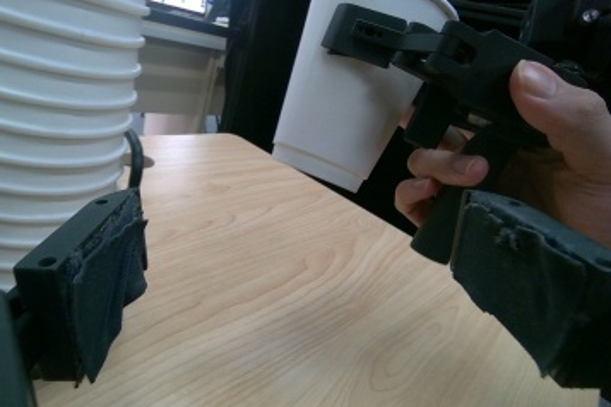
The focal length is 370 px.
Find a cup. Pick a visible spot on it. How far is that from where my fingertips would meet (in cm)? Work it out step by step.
Where the fingertips would meet: pixel (293, 226), depth ≈ 11.4 cm
Cup: pixel (348, 98), depth ≈ 20.3 cm
Ahead = object depth − fingertip depth = 20.3 − 11.4 = 8.9 cm
Right of the fingertips ≈ 3.8 cm
Down from the fingertips ≈ -6.4 cm
Distance = √(ahead² + right² + down²) = √(8.9² + 3.8² + (-6.4)²) = 11.6 cm
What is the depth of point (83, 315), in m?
0.070
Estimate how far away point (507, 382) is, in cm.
30.3
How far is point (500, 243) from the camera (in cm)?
8.3
